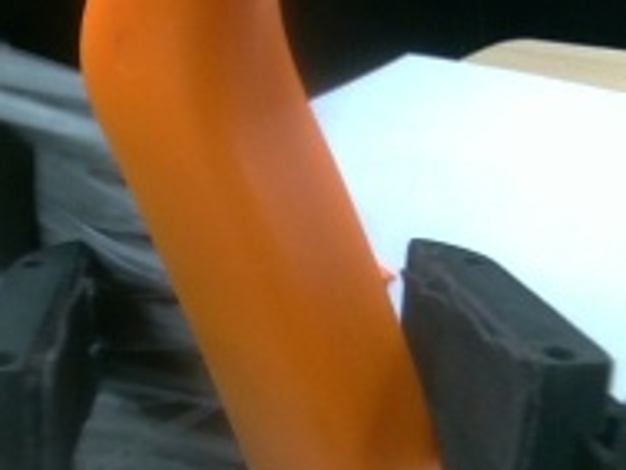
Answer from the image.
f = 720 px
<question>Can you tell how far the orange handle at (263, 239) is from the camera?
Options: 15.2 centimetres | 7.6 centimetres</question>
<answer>7.6 centimetres</answer>
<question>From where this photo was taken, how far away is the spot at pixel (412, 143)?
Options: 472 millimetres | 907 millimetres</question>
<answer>472 millimetres</answer>
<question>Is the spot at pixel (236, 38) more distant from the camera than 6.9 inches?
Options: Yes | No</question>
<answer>No</answer>
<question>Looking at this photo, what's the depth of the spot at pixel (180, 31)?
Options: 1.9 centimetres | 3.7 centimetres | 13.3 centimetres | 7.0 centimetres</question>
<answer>7.0 centimetres</answer>
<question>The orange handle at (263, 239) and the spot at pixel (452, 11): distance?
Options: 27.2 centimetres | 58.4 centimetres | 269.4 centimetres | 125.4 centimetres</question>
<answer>125.4 centimetres</answer>
